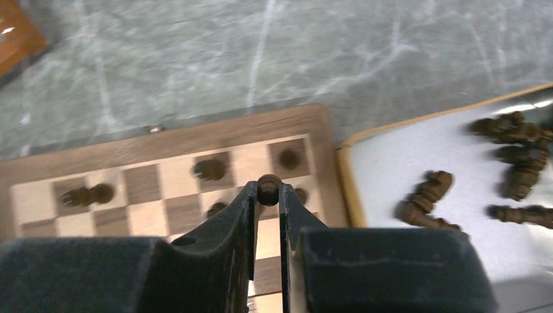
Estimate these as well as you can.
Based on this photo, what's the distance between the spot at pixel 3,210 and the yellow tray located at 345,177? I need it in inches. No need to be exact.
11 inches
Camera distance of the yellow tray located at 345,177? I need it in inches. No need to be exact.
8 inches
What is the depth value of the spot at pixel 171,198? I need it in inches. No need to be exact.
9 inches
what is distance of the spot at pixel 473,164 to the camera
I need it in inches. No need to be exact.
10 inches
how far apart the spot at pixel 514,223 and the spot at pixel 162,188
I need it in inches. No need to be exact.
12 inches
